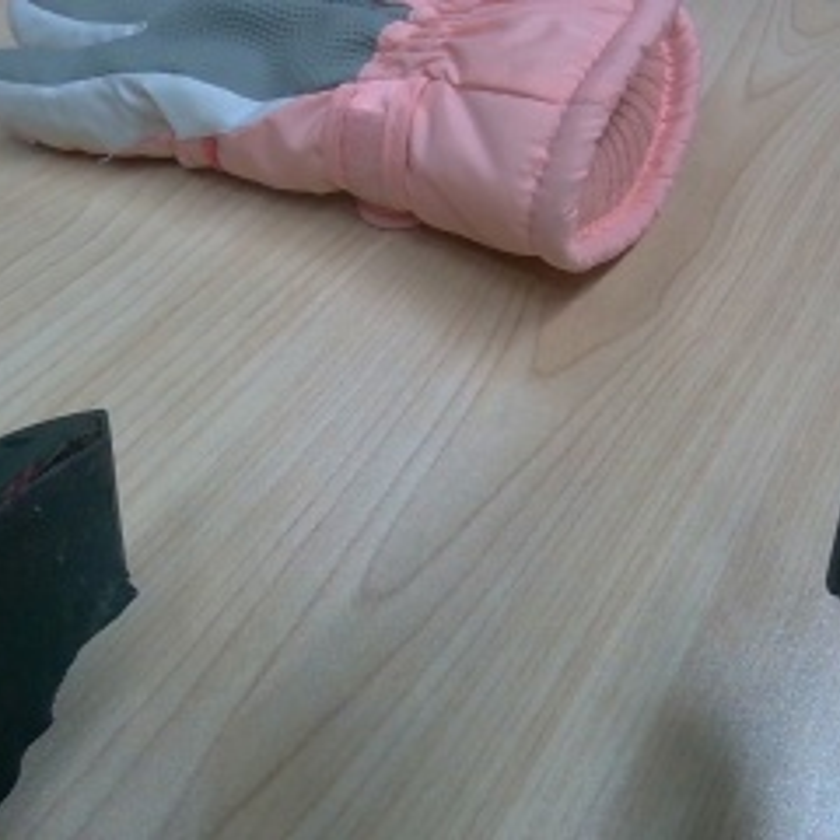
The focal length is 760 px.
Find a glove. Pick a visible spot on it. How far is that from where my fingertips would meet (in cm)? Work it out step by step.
Where the fingertips would meet: at (470, 471), depth ≈ 11.4 cm
Glove: at (491, 113), depth ≈ 15.5 cm
Ahead = object depth − fingertip depth = 15.5 − 11.4 = 4.1 cm
Right of the fingertips ≈ 0.8 cm
Down from the fingertips ≈ -7.0 cm
Distance = √(ahead² + right² + down²) = √(4.1² + 0.8² + (-7.0)²) = 8.2 cm
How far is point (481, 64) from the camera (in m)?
0.158
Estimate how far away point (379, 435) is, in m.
0.149
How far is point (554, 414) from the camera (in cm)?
15.0
